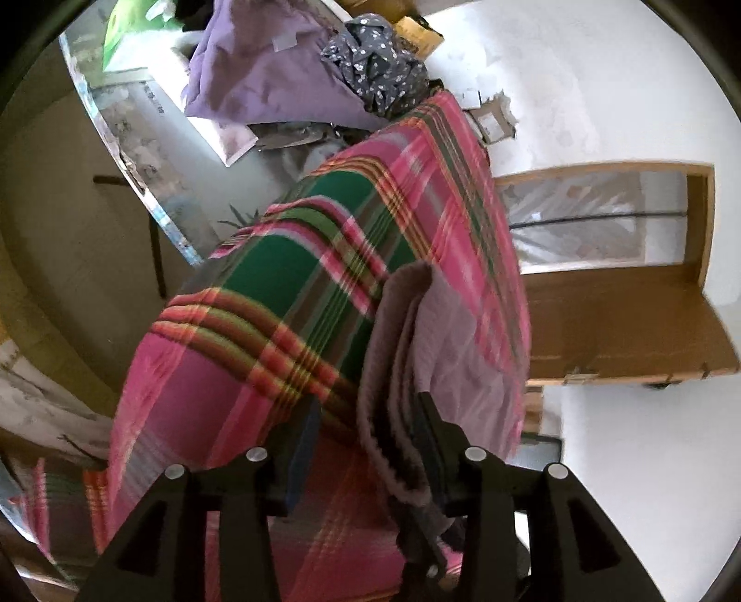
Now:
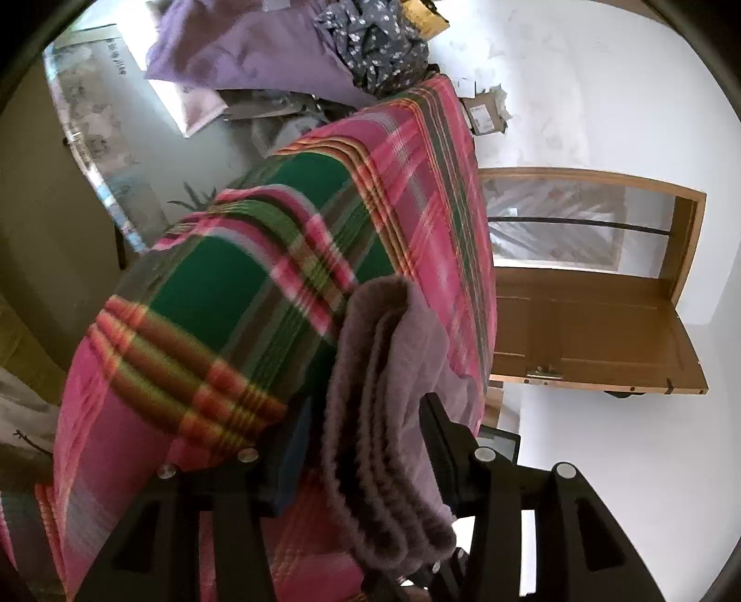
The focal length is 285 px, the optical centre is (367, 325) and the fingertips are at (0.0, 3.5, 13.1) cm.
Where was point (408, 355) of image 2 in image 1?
[433, 320]
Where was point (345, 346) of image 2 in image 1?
[381, 318]
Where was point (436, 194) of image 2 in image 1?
[451, 199]
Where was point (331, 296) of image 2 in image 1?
[369, 283]
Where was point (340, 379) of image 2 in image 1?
[376, 345]
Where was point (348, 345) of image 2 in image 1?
[383, 318]
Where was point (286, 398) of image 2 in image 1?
[337, 362]
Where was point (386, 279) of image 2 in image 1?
[414, 264]
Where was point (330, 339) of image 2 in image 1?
[370, 317]
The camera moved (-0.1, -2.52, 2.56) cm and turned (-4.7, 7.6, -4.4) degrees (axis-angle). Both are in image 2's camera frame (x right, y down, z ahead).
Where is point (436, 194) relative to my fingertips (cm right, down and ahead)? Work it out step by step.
Match in image 1: (451, 199)
Lens distortion: noticeable, but triangulation still works here
Without the rotation = (451, 199) rotated by (4.7, -7.6, 4.4) degrees = (424, 180)
Parallax in y = 180 - 194 = -14 px
Pixels from centre = 180 - 325 = -145 px
Depth = (focal length * move down - pixels from centre * move ahead) / parallax = (285 * (-2.52) - (-145) * 2.56) / (-14) = (-718.2 - (-371.2)) / (-14) = -347 / (-14) = 24.8 cm
Right of the camera ~ 6.6 cm
Down from the camera ~ -12.7 cm
From the fingertips = (right, down, depth) - fingertips = (6.6, -12.7, 24.8) - (0.0, 3.5, 13.1) = (6.6, -16.2, 11.7) cm
Between the fingers? no
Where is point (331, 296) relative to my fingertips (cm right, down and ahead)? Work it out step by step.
Match in image 1: (369, 283)
Lens distortion: small
Without the rotation = (369, 283) rotated by (4.7, -7.6, 4.4) degrees = (335, 257)
Parallax in y = 257 - 296 = -39 px
Pixels from centre = 257 - 325 = -68 px
Depth = (focal length * move down - pixels from centre * move ahead) / parallax = (285 * (-2.52) - (-68) * 2.56) / (-39) = (-718.2 - (-174.08)) / (-39) = -544.12 / (-39) = 14.0 cm
Right of the camera = (x - centre x) * depth / focal length = (331 - 367) * 14.0 / 285 = -1.8 cm
Down from the camera = (y - centre y) * depth / focal length = (296 - 325) * 14.0 / 285 = -1.4 cm
From the fingertips = (right, down, depth) - fingertips = (-1.8, -1.4, 14.0) - (0.0, 3.5, 13.1) = (-1.8, -4.9, 0.9) cm
Between the fingers? no
